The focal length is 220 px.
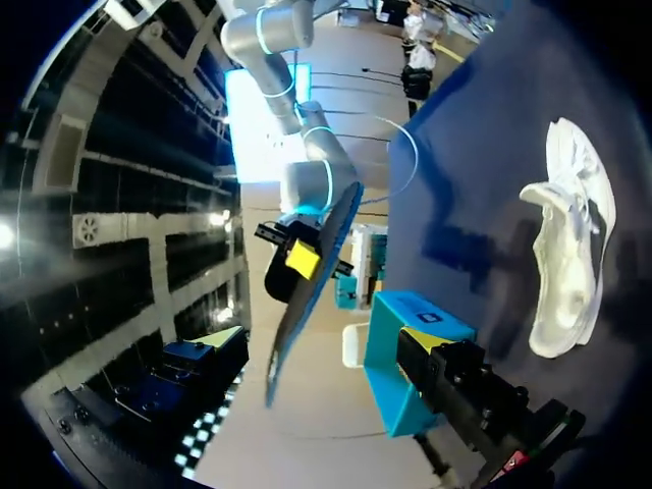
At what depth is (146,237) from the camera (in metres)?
3.420

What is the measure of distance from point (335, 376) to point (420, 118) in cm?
256.7

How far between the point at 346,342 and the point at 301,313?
1.922 meters

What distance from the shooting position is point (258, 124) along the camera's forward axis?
1.440 metres

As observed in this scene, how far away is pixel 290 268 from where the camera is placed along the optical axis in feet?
0.945

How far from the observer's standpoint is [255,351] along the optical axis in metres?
2.396

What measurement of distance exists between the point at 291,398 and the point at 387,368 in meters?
1.783

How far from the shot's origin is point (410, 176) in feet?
2.386

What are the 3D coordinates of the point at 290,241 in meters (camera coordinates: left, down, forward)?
(0.040, -0.009, 0.261)

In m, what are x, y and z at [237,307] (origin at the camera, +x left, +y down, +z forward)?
(3.005, 2.013, 6.962)

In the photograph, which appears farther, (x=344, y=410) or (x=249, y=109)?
(x=344, y=410)

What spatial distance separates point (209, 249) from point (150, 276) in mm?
2240

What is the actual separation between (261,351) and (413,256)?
2.379 meters

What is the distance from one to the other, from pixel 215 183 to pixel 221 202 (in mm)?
638

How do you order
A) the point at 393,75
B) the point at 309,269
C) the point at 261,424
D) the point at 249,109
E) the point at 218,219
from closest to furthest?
the point at 309,269, the point at 249,109, the point at 261,424, the point at 393,75, the point at 218,219

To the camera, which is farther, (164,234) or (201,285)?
(201,285)

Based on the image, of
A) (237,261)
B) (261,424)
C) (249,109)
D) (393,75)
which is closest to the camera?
(249,109)

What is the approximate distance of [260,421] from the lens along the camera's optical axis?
153.5 centimetres

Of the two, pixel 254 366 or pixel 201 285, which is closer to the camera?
pixel 254 366

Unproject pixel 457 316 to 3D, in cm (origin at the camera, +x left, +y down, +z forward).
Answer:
(-31.8, 15.8, 42.3)

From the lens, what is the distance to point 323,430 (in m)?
1.493

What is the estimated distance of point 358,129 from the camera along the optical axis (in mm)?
1963

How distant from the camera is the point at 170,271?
4233mm
